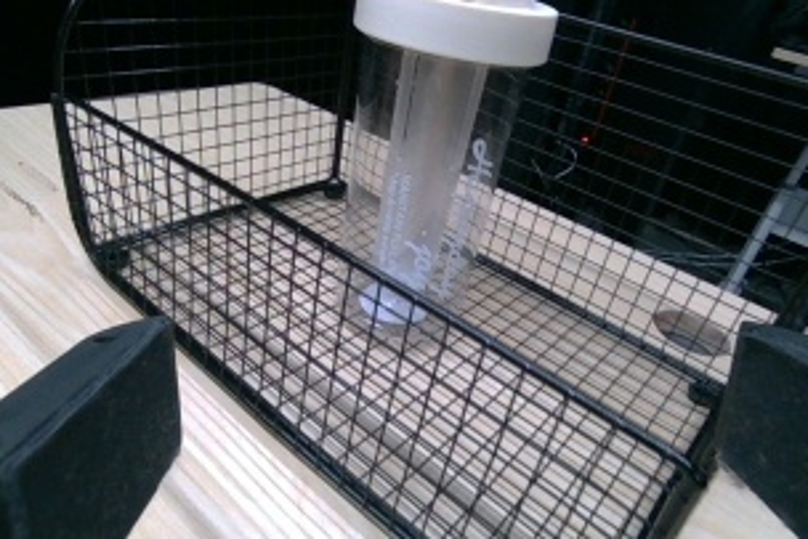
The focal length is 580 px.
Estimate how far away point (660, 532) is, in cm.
14.5
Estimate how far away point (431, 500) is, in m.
0.217
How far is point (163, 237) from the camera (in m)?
0.369
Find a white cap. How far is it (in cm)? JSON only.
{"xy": [490, 27], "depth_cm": 21.3}
